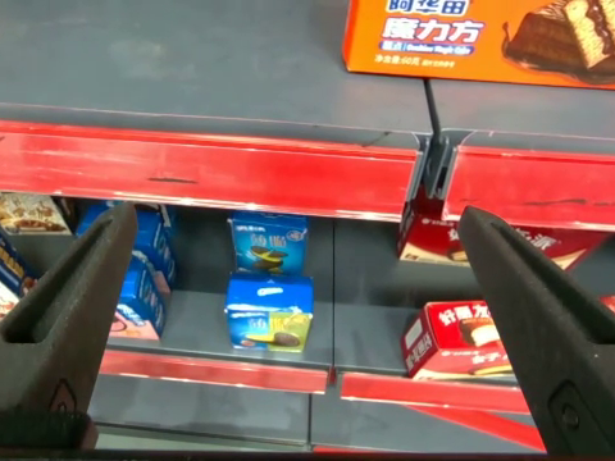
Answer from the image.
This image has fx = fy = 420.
<question>What's the depth of pixel 570,91 in this frame? (Unit: cm)</question>
<answer>23.7 centimetres</answer>
<question>Between pixel 295,363 and pixel 606,414, what's closest to the camera?</question>
<answer>pixel 606,414</answer>
<question>Between pixel 504,140 and pixel 169,291, which is at greater depth?</question>
<answer>pixel 169,291</answer>
<question>Pixel 254,197 is how far from pixel 504,140? (Unit: cm)</question>
<answer>12.9 centimetres</answer>
<question>camera to pixel 254,197 distance pls
(Unit: cm)</question>
<answer>22.7 centimetres</answer>
<question>Report the depth value at pixel 532,288. (Unit: cm)</question>
<answer>9.5 centimetres</answer>
<question>Say how far pixel 295,363 is from pixel 606,414. (Unit: cm)</question>
<answer>51.7 centimetres</answer>
